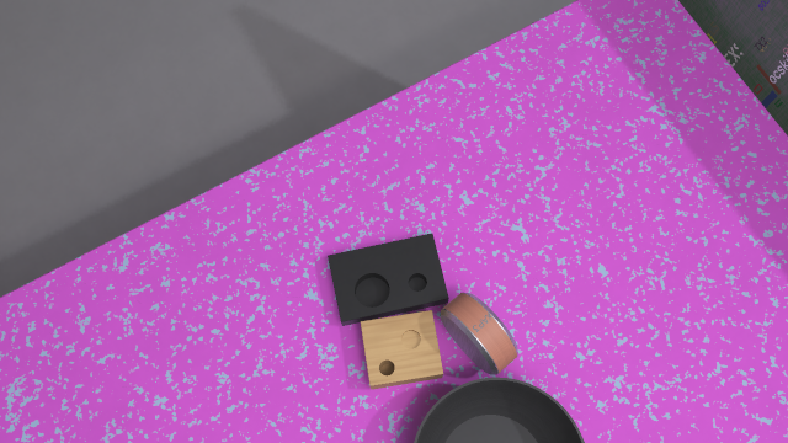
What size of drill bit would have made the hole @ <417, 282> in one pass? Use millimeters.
20
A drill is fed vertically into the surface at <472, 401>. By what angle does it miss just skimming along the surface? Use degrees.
34
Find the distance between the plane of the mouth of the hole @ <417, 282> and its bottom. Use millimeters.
17
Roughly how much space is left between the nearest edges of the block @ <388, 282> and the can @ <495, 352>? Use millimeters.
11
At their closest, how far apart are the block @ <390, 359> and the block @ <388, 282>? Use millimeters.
6
